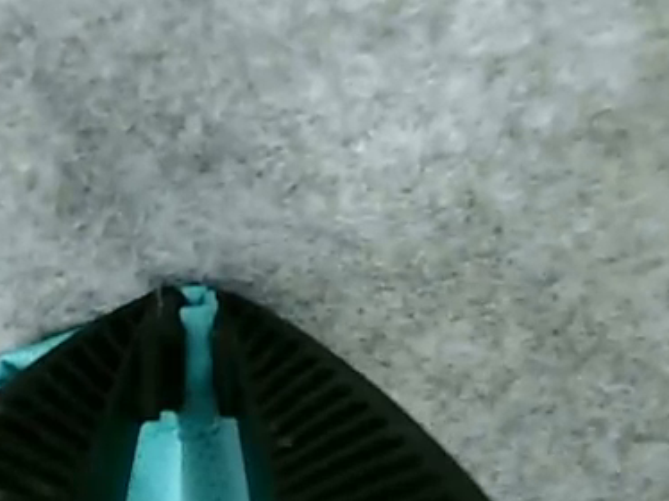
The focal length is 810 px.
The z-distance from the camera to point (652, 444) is 6 inches.
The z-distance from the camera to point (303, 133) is 5 inches.
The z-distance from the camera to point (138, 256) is 5 inches.
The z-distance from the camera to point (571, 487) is 6 inches.
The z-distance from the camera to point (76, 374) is 4 inches.
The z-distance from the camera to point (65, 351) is 4 inches.
